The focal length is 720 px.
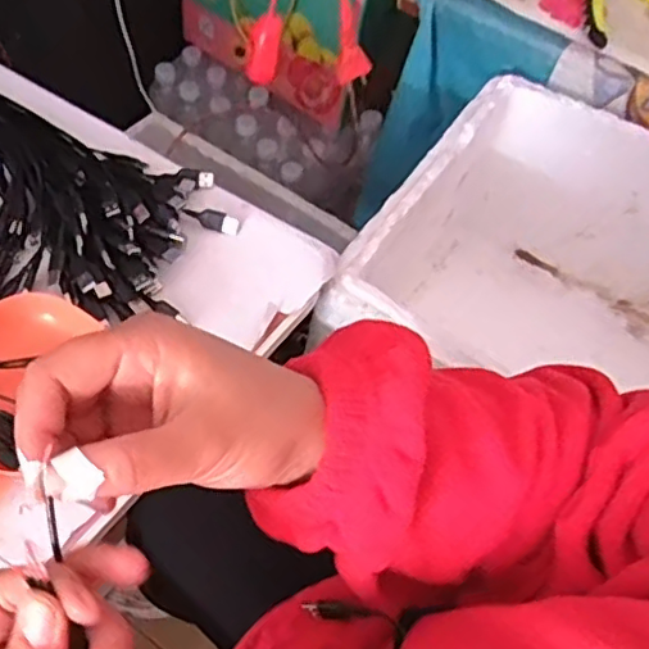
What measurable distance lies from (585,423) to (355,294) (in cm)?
28.3

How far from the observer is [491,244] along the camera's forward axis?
3.110ft

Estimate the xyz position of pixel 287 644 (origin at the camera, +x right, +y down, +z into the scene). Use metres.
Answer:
(-0.025, 0.223, 0.473)

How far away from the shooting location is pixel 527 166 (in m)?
0.872

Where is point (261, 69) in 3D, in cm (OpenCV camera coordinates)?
(-5.9, -20.3, 64.3)

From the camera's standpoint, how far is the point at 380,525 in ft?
0.969

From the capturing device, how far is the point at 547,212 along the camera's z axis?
896mm

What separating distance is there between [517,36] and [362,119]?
1.380ft

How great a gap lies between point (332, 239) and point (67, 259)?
1.717 feet

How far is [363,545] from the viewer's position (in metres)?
0.301

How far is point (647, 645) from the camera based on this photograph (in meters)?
0.245

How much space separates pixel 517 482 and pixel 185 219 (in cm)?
39.1

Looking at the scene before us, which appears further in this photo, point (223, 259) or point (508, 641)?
point (223, 259)

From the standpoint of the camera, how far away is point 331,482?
0.959ft

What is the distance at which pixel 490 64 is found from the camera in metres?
0.862

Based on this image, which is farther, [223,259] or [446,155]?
[446,155]

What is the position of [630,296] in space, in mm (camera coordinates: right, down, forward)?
(335, -19, 904)

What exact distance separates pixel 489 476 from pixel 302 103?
941 millimetres

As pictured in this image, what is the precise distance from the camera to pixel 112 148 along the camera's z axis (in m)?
0.674

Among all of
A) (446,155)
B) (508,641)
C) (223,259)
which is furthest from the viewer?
(446,155)

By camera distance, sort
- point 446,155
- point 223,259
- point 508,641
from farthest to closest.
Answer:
point 446,155 > point 223,259 > point 508,641

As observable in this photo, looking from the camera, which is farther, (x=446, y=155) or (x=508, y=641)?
(x=446, y=155)

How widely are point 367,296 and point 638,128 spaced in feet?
1.112
